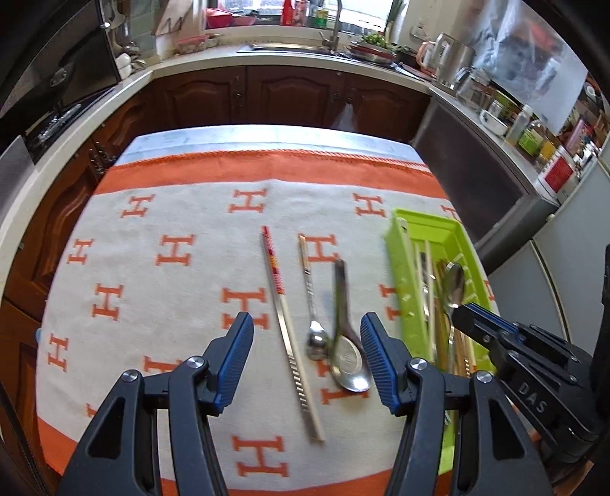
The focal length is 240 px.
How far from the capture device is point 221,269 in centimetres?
24.7

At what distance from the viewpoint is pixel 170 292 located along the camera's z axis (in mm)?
223

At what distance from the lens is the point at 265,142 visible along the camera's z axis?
0.394 metres

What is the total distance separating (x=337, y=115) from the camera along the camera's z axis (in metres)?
0.803

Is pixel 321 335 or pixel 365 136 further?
pixel 365 136

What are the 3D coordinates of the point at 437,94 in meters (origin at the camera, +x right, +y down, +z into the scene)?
(0.517, -0.637, 0.630)

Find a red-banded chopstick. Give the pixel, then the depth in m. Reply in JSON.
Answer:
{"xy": [284, 321], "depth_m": 0.225}

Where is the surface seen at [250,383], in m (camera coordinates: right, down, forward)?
(-0.049, 0.113, 0.189)

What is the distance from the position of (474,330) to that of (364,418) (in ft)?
0.433

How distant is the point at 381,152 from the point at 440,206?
0.563ft

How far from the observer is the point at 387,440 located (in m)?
0.168

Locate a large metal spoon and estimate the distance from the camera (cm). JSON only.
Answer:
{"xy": [345, 336], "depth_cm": 22.2}

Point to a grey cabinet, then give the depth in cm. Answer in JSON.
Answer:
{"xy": [469, 183], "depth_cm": 61.4}

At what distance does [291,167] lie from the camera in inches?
13.96

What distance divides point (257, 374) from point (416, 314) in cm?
16.2

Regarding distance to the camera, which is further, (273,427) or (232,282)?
(232,282)

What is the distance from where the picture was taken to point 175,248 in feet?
0.826

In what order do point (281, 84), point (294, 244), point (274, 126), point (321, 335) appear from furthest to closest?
point (281, 84), point (274, 126), point (294, 244), point (321, 335)

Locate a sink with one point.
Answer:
[297,48]

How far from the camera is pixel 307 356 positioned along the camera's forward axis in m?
0.211

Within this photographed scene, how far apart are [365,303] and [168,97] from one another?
0.928 metres

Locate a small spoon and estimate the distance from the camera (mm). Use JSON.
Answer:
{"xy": [317, 341], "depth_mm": 216}
